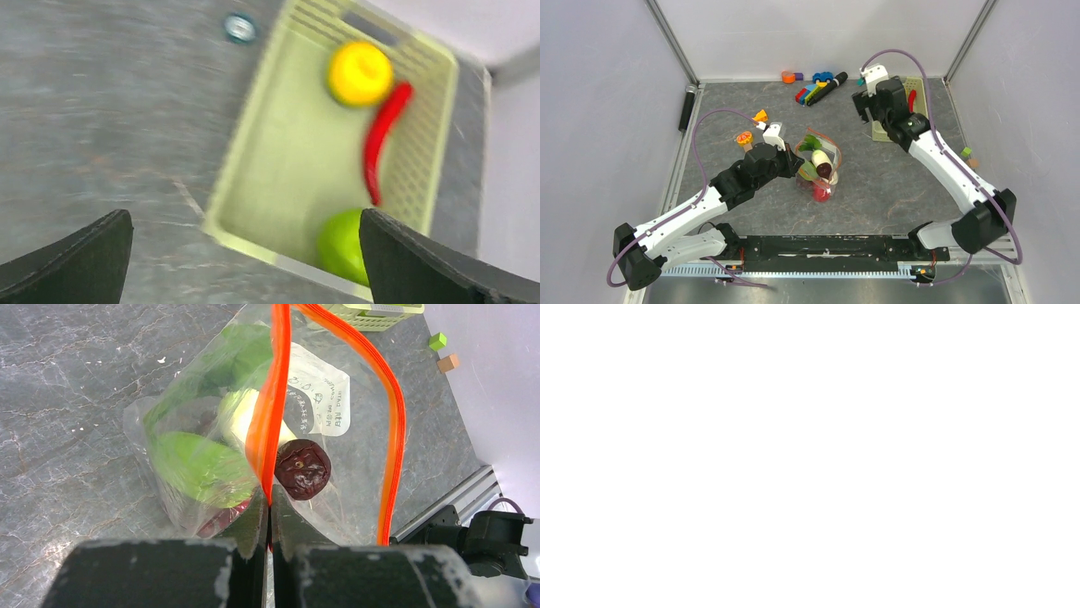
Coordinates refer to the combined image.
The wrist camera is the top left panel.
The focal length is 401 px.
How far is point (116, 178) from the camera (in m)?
0.389
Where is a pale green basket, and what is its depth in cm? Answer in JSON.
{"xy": [294, 161], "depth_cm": 45.2}
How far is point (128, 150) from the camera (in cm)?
39.8
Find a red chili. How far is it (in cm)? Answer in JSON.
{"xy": [382, 137], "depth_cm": 47.0}
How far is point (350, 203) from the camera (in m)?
0.464
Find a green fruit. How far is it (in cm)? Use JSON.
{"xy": [342, 245], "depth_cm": 38.0}
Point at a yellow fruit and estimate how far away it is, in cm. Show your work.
Location: (360, 74)
Endpoints: (360, 40), (360, 106)
Size in the image = 106 - 40 = 66 px
True size ≈ 7.3 cm
Depth = focal length * true size / size in the image = 401 * 7.3 / 66 = 44.4 cm
